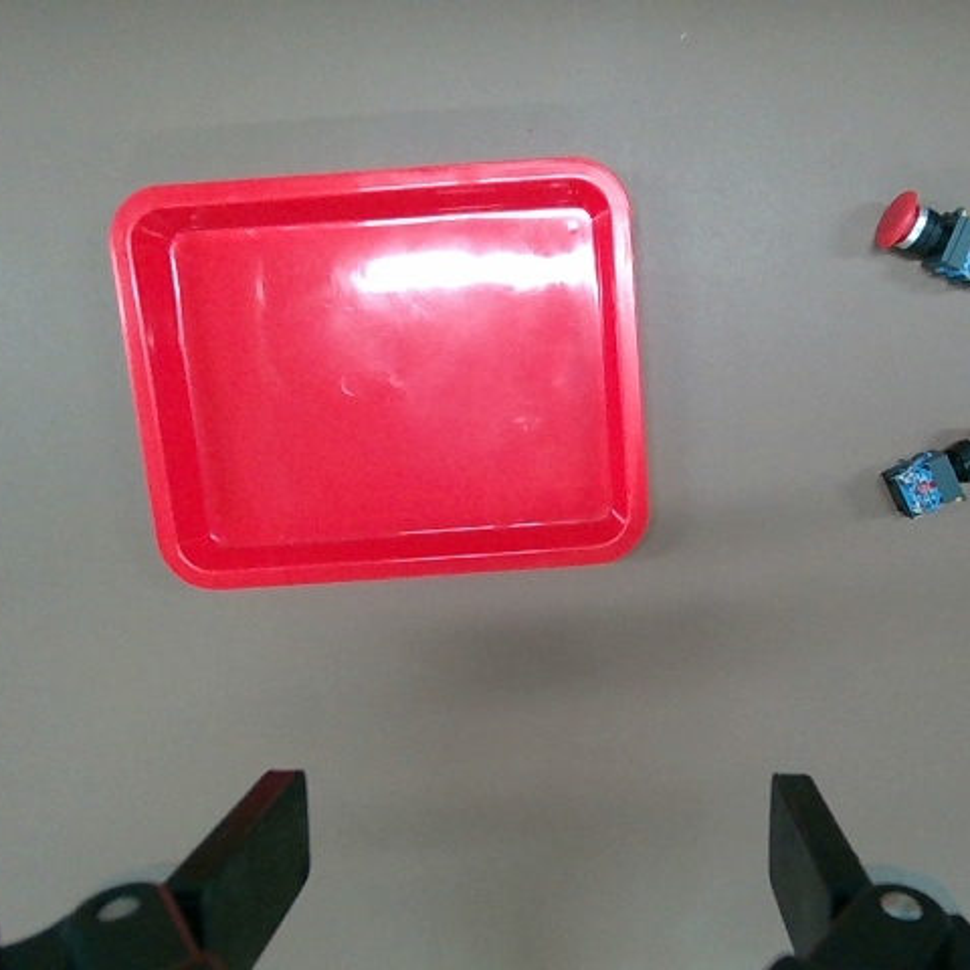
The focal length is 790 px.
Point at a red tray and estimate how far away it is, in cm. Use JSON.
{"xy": [384, 372], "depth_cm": 53.6}
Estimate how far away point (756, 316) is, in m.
0.537
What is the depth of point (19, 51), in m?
0.501
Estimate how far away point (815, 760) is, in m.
0.590
